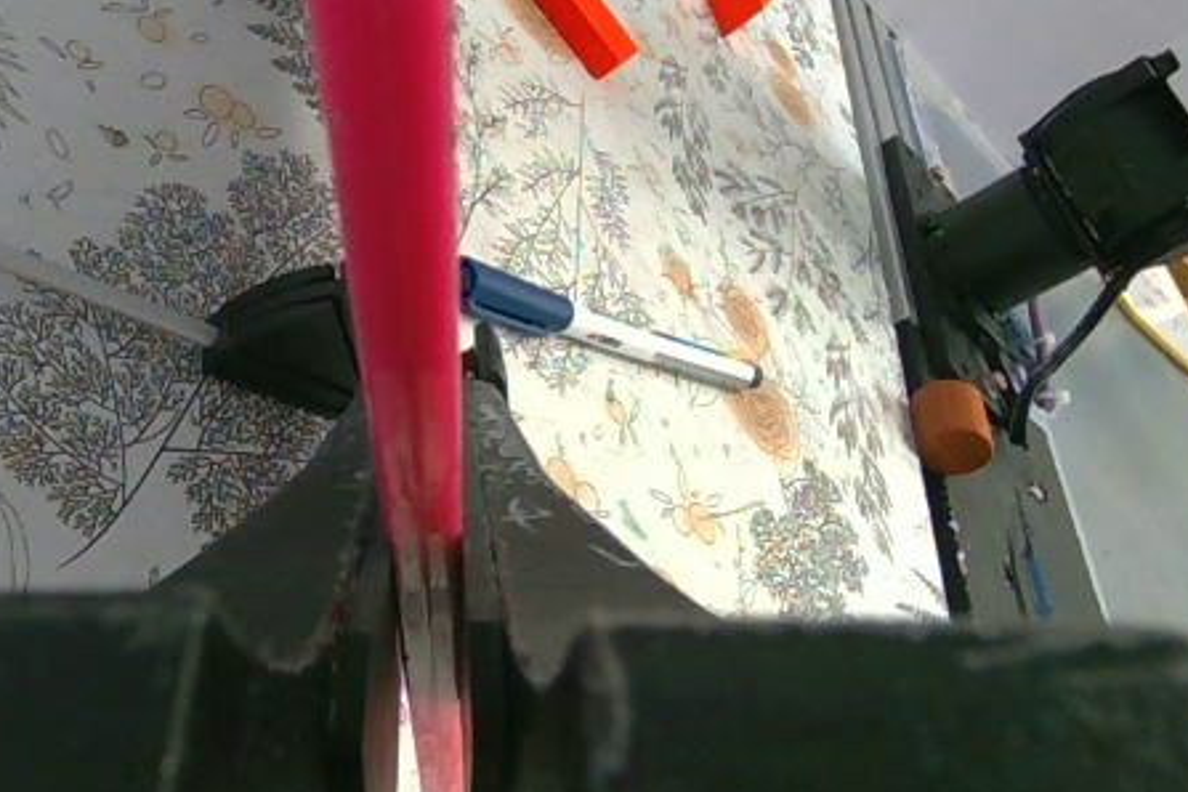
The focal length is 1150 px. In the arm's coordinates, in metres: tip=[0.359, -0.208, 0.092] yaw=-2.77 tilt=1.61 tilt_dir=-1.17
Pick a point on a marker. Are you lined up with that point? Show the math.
Marker: at (511, 304)
Spot straight below the gripper: (119, 629)
Error right in the picture ≈ 0.088 m
Error up in the picture ≈ 0.117 m
Picture right, in the arm's axes = (cos(yaw), sin(yaw)) = (cos(-2.77), sin(-2.77)) = (-0.932, -0.363)
Picture up, in the arm's axes = (-sin(yaw), cos(yaw)) = (0.363, -0.932)
Move = error right × picture right + error up × picture up = 0.088 × (-0.932, -0.363) + 0.117 × (0.363, -0.932) = (-0.040, -0.141) m
New position = tip + move = (0.359, -0.208) + (-0.040, -0.141) = (0.319, -0.349) m
Length of the move = √((-0.040)² + (-0.141)²) = 0.147 m
Lined up (within 0.02 m)? 0.147 ≥ 0.02, so no
